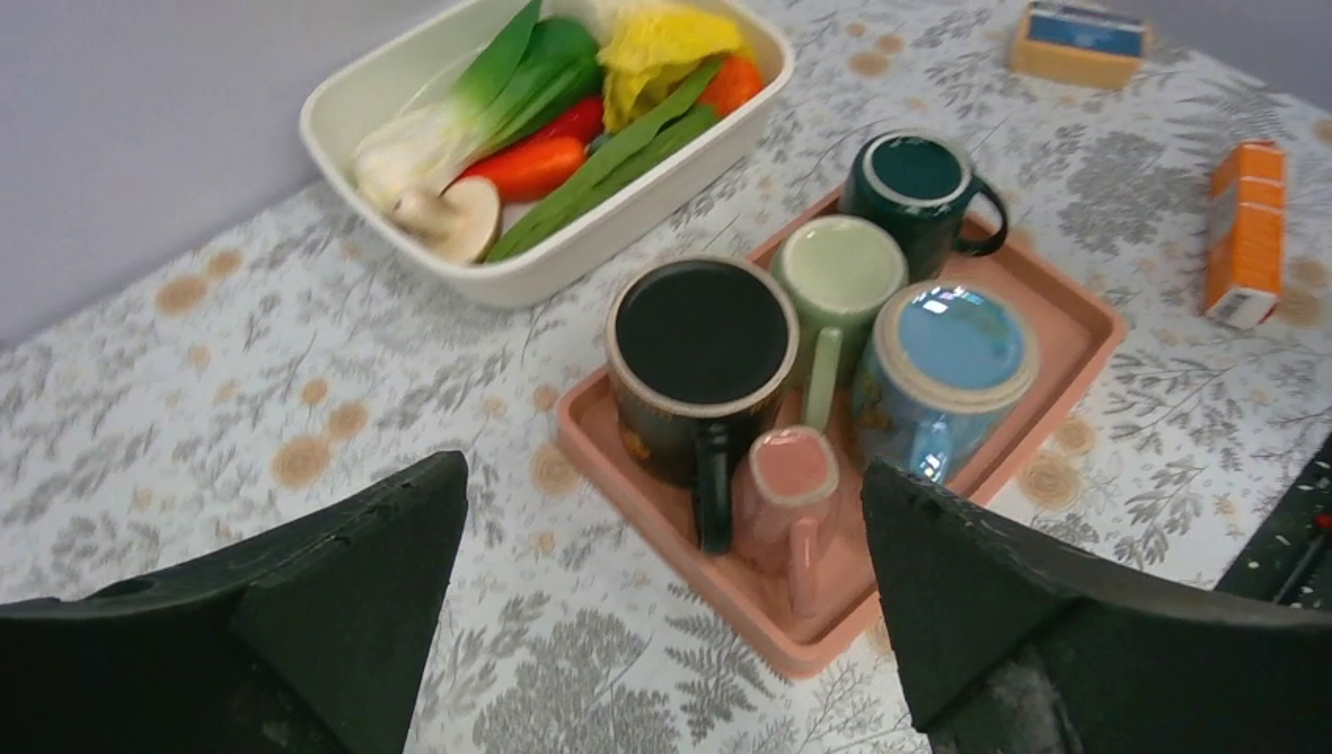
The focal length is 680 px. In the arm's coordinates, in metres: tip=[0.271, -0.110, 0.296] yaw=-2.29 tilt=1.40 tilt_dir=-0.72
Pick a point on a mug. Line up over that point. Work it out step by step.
Mug: pixel (701, 321)
Going straight down, the gripper lands at: (682, 663)
Error right in the image ≈ 0.015 m
Error up in the image ≈ 0.155 m
Image right, in the arm's axes = (cos(yaw), sin(yaw)) = (cos(-2.29), sin(-2.29)) = (-0.659, -0.752)
Image up, in the arm's axes = (-sin(yaw), cos(yaw)) = (0.752, -0.659)
Move = error right × image right + error up × image up = 0.015 × (-0.659, -0.752) + 0.155 × (0.752, -0.659) = (0.107, -0.113) m
New position = tip + move = (0.271, -0.110) + (0.107, -0.113) = (0.378, -0.223) m
Length of the move = √(0.107² + (-0.113)²) = 0.156 m
Already lined up (within 0.02 m)? 0.156 ≥ 0.02, so no
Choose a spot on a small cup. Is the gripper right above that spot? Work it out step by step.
Small cup: pixel (789, 478)
Going straight down, the gripper lands at: (682, 663)
Error right in the image ≈ 0.057 m
Error up in the image ≈ 0.073 m
Image right, in the arm's axes = (cos(yaw), sin(yaw)) = (cos(-2.29), sin(-2.29)) = (-0.659, -0.752)
Image up, in the arm's axes = (-sin(yaw), cos(yaw)) = (0.752, -0.659)
Move = error right × image right + error up × image up = 0.057 × (-0.659, -0.752) + 0.073 × (0.752, -0.659) = (0.017, -0.091) m
New position = tip + move = (0.271, -0.110) + (0.017, -0.091) = (0.288, -0.201) m
Length of the move = √(0.017² + (-0.091)²) = 0.093 m
Lined up (within 0.02 m)? 0.093 ≥ 0.02, so no
